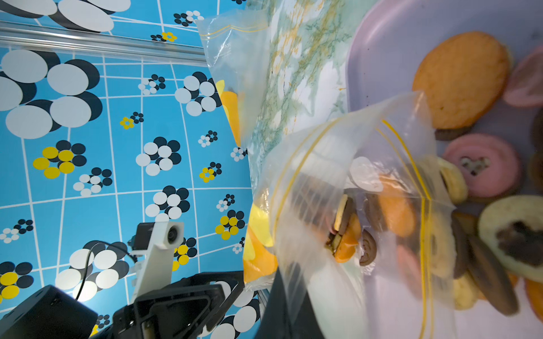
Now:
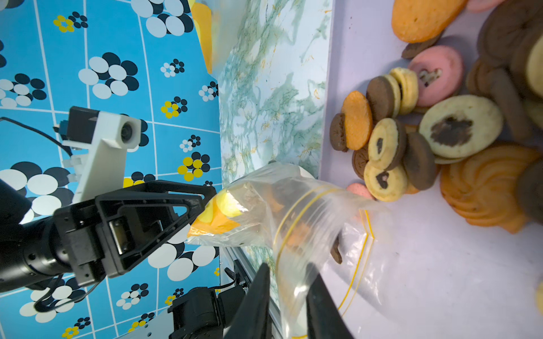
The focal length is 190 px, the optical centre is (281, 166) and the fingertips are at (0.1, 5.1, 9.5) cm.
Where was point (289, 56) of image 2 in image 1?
[309, 125]
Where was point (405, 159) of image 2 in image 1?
[470, 265]
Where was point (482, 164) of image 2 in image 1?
out of view
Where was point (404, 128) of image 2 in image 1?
[460, 225]
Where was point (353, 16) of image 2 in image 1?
[369, 95]
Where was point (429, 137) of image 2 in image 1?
[496, 247]
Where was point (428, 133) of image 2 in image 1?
[493, 241]
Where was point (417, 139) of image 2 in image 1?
[482, 252]
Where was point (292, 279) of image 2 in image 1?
out of view
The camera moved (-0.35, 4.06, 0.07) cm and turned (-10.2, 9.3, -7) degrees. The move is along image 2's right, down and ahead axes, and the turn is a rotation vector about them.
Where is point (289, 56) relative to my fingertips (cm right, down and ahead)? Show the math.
In image 1: (309, 125)
Lens distortion: small, but non-square pixels can throw off triangulation
Estimated depth ≈ 24.6 cm
Right of the camera ≈ 0.9 cm
Down from the camera ≈ -13.4 cm
From the fingertips = (right, down, depth) − fingertips = (0.9, -13.4, 24.6) − (0.1, 5.1, 9.5) = (0.8, -18.5, 15.1) cm
Between the fingers? no
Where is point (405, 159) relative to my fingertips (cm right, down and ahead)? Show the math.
In image 1: (470, 265)
Lens distortion: small
Without the rotation = (470, 265) rotated by (10.2, -9.3, 7) degrees = (398, 232)
Disparity in y = 232 − 159 = 73 px
Pixels from centre = 232 − 166 = 66 px
Depth = (focal length × move down − pixels from centre × move ahead) / disparity = (190 × 4.06 − 66 × 0.07) / 73 = (771.4 − 4.62) / 73 = 766.78 / 73 = 10.5 cm
Right of the camera = (x − centre x) × depth / focal length = (405 − 281) × 10.5 / 190 = 6.9 cm
Down from the camera = (y − centre y) × depth / focal length = (159 − 166) × 10.5 / 190 = -0.4 cm
From the fingertips = (right, down, depth) − fingertips = (6.9, -0.4, 10.5) − (0.1, 5.1, 9.5) = (6.8, -5.5, 1.0) cm
Between the fingers? no
